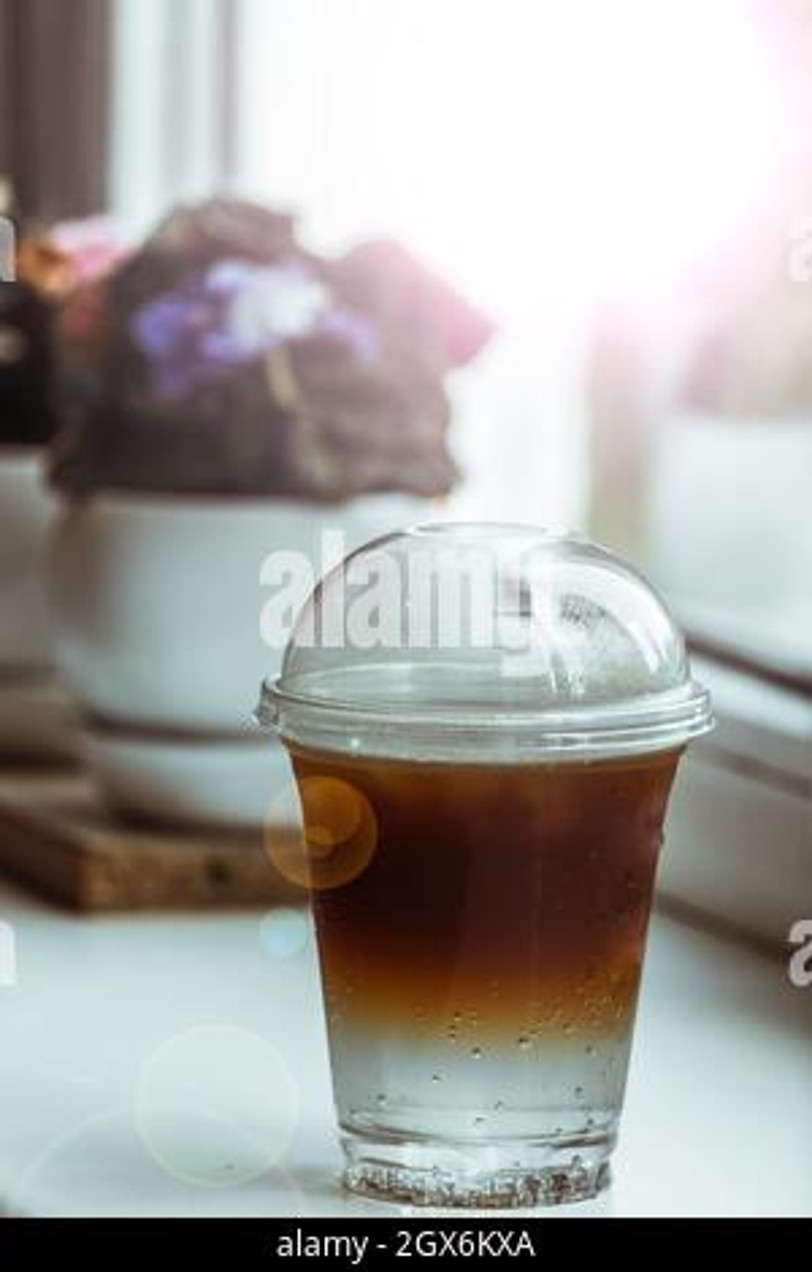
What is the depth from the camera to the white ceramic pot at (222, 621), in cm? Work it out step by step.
Edges: (60, 516), (425, 514)
True size across the view ≈ 11.0 cm
Size in the image = sqrt((425 - 60)^2 + (516 - 514)^2) = 365 px
Focal length ≈ 4080 px
Distance from the camera = focal length * true size / size in the image = 4080 * 11.0 / 365 = 123.0 cm
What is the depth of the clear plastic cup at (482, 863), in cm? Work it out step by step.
Edges: (525, 528), (380, 1197)
True size across the view ≈ 14.6 cm
Size in the image = sqrt((525 - 380)^2 + (1197 - 528)^2) = 685 px
Distance from the camera = focal length * true size / size in the image = 4080 * 14.6 / 685 = 87.0 cm
